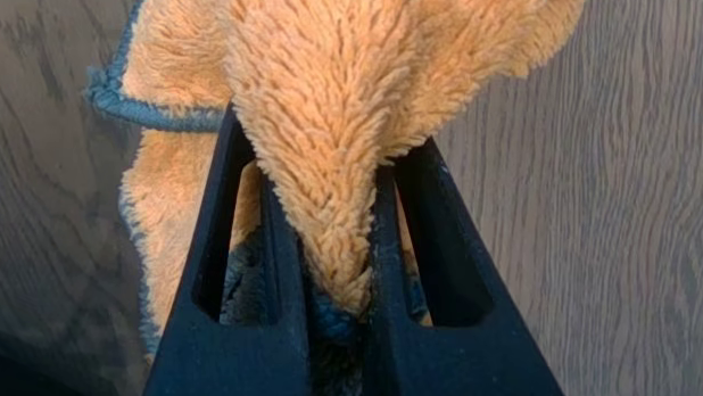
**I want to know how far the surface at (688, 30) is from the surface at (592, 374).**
26.4 cm

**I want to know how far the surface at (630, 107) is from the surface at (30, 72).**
36.9 cm

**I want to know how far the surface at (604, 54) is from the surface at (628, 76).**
2.2 cm

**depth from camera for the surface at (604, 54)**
44.5 cm

